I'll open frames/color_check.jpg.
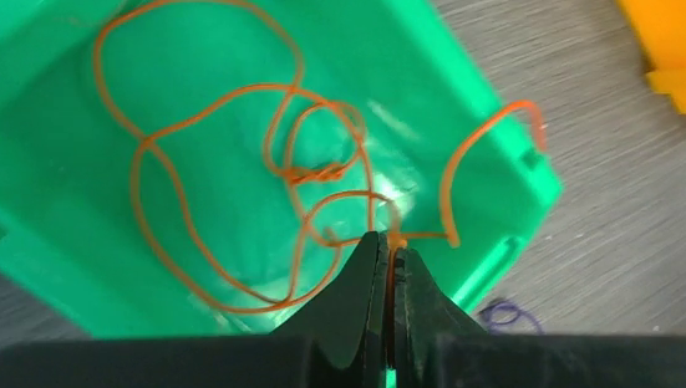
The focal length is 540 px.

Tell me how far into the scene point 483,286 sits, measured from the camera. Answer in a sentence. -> Seen from the camera, point 483,286 lies at a depth of 0.21 metres.
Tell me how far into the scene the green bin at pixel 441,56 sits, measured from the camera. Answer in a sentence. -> Looking through the camera, the green bin at pixel 441,56 is about 0.15 metres away.
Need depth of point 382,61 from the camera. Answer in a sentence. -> Point 382,61 is at a depth of 0.18 metres.
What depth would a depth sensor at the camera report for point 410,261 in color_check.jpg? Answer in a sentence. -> The camera is separated from point 410,261 in color_check.jpg by 0.12 metres.
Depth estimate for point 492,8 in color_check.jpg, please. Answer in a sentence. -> The camera is separated from point 492,8 in color_check.jpg by 0.24 metres.
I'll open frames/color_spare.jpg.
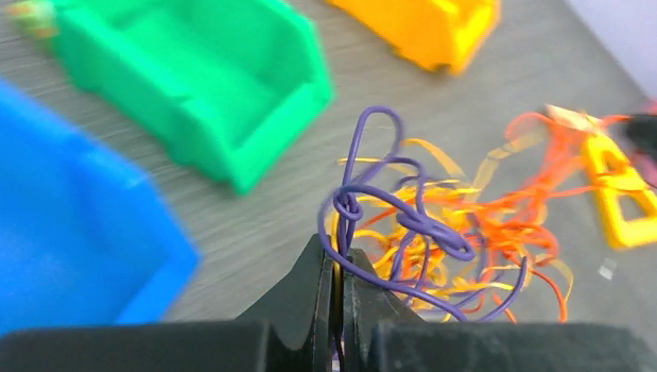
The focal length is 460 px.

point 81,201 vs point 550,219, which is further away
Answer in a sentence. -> Of point 81,201 and point 550,219, the one with the larger depth is point 550,219.
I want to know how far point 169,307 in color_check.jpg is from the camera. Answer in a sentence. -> By my estimate, point 169,307 in color_check.jpg is 0.19 metres from the camera.
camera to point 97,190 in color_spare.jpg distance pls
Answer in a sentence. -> Point 97,190 in color_spare.jpg lies at roughly 0.22 metres from the camera.
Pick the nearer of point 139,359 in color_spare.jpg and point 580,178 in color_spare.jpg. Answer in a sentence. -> Of point 580,178 in color_spare.jpg and point 139,359 in color_spare.jpg, the one nearer the lens is point 139,359 in color_spare.jpg.
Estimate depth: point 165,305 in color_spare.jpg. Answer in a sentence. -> Point 165,305 in color_spare.jpg is at a depth of 0.24 metres.
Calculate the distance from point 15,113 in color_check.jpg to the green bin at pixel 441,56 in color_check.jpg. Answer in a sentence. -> The distance separating point 15,113 in color_check.jpg and the green bin at pixel 441,56 in color_check.jpg is roughly 0.14 metres.
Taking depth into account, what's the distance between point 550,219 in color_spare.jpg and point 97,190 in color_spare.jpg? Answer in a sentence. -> The 3D distance between point 550,219 in color_spare.jpg and point 97,190 in color_spare.jpg comes to 0.39 metres.
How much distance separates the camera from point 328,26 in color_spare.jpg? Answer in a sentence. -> The z-distance from the camera to point 328,26 in color_spare.jpg is 0.46 metres.
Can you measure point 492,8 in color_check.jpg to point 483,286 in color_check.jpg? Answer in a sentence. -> A straight line from point 492,8 in color_check.jpg to point 483,286 in color_check.jpg would be 0.13 metres long.
